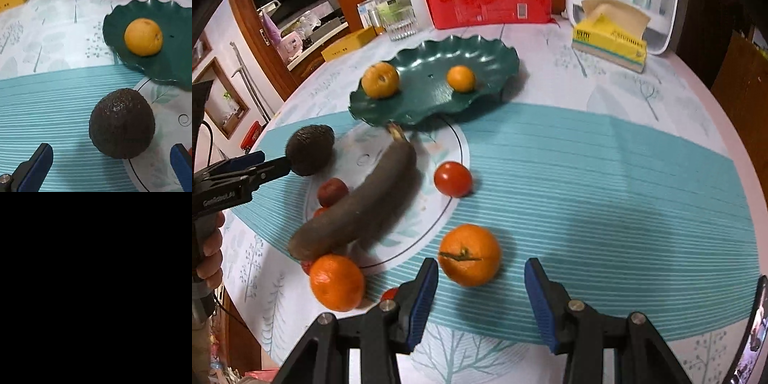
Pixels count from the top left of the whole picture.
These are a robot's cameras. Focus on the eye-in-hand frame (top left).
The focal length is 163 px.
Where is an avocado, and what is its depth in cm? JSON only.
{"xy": [122, 122], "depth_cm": 12.4}
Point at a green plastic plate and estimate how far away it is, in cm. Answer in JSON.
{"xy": [177, 60], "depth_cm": 22.5}
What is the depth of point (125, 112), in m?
0.128
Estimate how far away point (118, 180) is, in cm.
15.1
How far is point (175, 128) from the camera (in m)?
0.177
